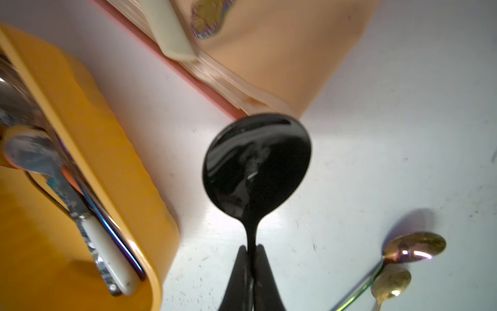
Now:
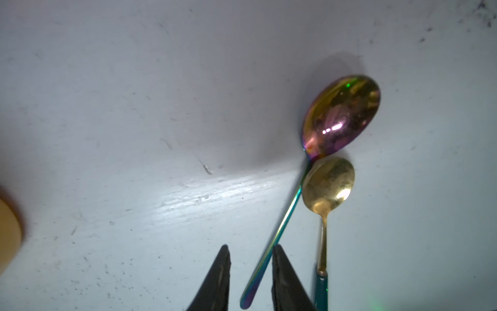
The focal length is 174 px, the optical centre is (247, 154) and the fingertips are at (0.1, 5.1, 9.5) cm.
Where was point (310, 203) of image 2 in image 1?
[374, 291]
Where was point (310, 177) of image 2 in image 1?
[381, 276]
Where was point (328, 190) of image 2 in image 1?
[389, 286]
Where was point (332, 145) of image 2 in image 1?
[406, 262]
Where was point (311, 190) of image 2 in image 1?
[378, 283]
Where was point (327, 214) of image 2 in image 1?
[383, 300]
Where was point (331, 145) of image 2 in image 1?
[406, 262]
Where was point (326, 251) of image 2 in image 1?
out of view
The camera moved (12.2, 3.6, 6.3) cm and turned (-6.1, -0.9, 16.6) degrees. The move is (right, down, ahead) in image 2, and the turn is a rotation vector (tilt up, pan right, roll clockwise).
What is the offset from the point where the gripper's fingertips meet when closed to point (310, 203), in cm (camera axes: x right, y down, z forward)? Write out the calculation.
In image 1: (374, 291)
Lens distortion: small
Without the rotation = (374, 291) rotated by (6.1, 0.9, -16.6) degrees = (400, 226)
Disparity in x = 400 - 310 = 90 px
Pixels from centre = 400 - 247 = 153 px
Depth = (focal length * move right - pixels from centre * move ahead) / disparity = (174 * 12.2 - 153 * 6.3) / 90 = (2122.8 - 963.9) / 90 = 1158.9 / 90 = 12.9 cm
Right of the camera ~ 4.7 cm
Down from the camera ~ 3.4 cm
From the fingertips = (right, down, depth) - fingertips = (4.7, 3.4, 12.9) - (0.1, 5.1, 9.5) = (4.6, -1.7, 3.4) cm
Is that point where the fingertips would close? no
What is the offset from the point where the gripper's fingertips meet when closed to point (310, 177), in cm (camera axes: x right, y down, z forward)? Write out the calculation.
In image 1: (381, 276)
Lens distortion: small
Without the rotation = (381, 276) rotated by (6.1, 0.9, -16.6) degrees = (404, 211)
Disparity in x = 404 - 310 = 94 px
Pixels from centre = 404 - 247 = 157 px
Depth = (focal length * move right - pixels from centre * move ahead) / disparity = (174 * 12.2 - 157 * 6.3) / 94 = (2122.8 - 989.1) / 94 = 1133.7 / 94 = 12.1 cm
Right of the camera = (x - centre x) * depth / focal length = (310 - 247) * 12.1 / 174 = 4.4 cm
Down from the camera = (y - centre y) * depth / focal length = (177 - 154) * 12.1 / 174 = 1.6 cm
From the fingertips = (right, down, depth) - fingertips = (4.4, 1.6, 12.1) - (0.1, 5.1, 9.5) = (4.3, -3.5, 2.6) cm
Is that point where the fingertips would close? no
